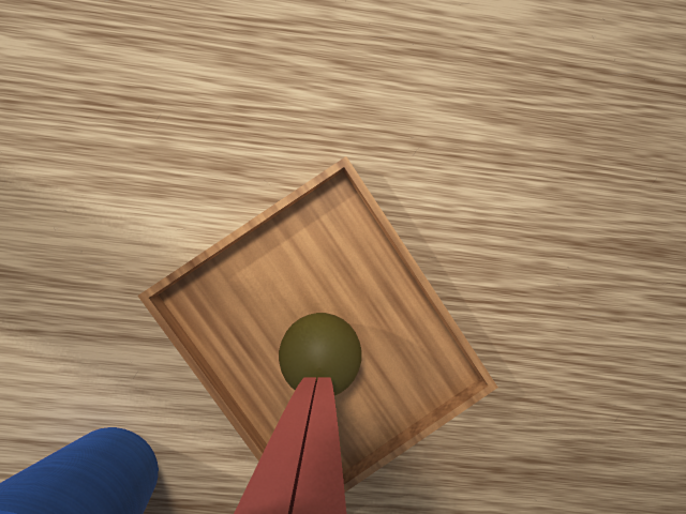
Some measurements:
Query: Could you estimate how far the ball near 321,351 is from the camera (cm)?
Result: Around 17.1 centimeters.
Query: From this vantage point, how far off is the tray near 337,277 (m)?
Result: Close to 0.214 meters.
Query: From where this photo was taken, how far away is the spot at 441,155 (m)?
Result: It's roughly 0.217 meters from the lens.
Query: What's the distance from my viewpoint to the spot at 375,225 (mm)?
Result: Depth: 214 millimeters.
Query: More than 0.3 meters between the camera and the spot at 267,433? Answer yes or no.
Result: no
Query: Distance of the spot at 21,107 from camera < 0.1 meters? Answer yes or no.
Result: no
